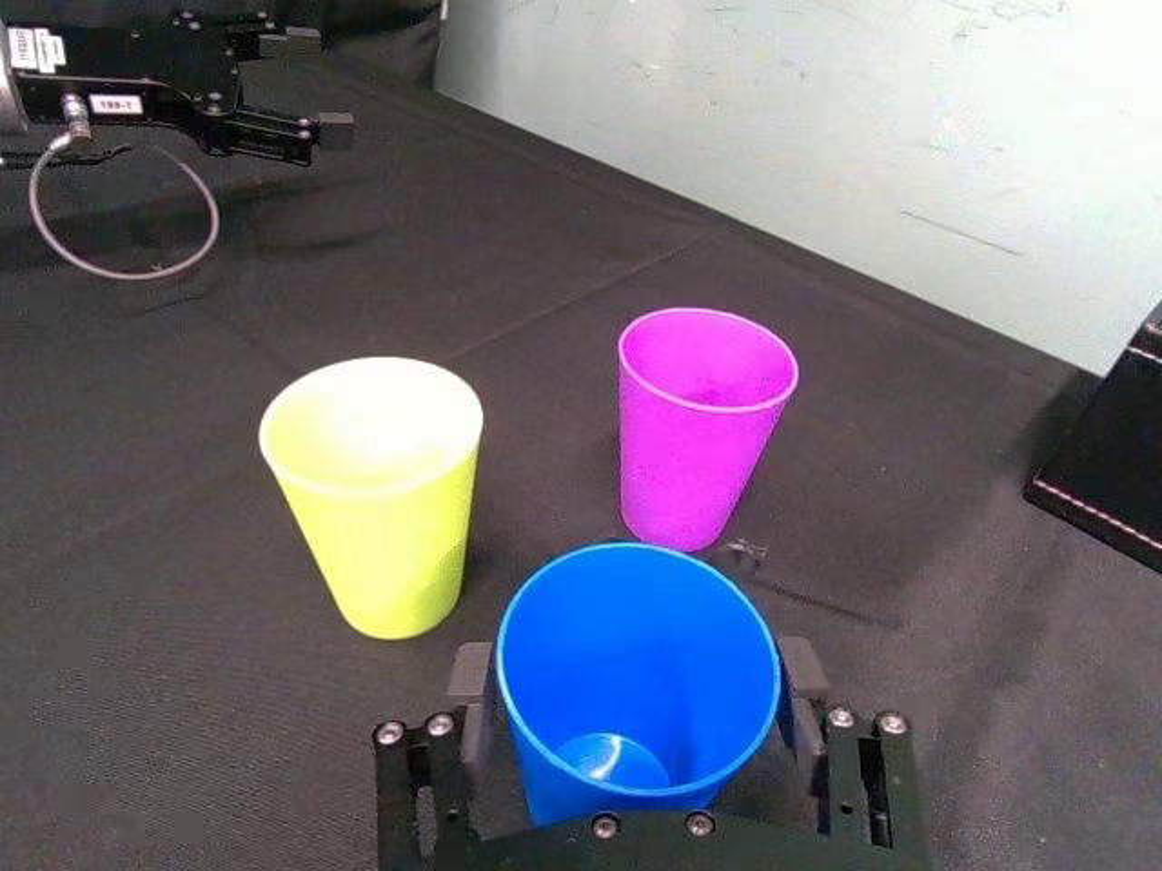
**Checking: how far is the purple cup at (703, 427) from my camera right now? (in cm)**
23.6 cm from the camera.

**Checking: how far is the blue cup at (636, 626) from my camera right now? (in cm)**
18.8 cm from the camera.

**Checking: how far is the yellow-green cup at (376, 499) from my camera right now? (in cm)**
18.9 cm from the camera.

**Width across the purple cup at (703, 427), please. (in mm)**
Approximately 55 mm.

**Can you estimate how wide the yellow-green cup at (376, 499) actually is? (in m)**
I'd say 0.059 m.

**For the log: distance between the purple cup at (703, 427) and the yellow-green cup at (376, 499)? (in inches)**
4.2 in or so.

